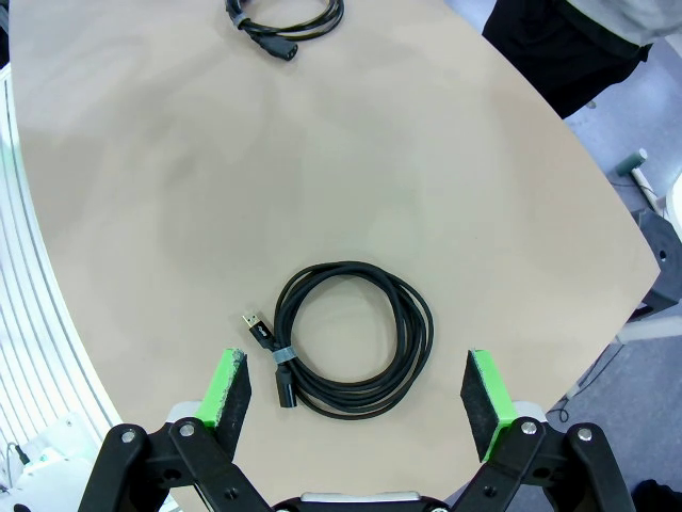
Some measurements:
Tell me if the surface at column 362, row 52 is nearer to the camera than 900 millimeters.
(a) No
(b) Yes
(b) Yes
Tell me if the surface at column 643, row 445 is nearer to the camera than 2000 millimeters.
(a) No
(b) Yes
(b) Yes
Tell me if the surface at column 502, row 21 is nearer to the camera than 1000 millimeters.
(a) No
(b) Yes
(b) Yes
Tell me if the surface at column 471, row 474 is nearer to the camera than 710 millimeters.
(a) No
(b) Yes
(b) Yes
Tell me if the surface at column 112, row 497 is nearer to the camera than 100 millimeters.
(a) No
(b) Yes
(b) Yes
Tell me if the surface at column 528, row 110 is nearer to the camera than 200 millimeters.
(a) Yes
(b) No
(b) No
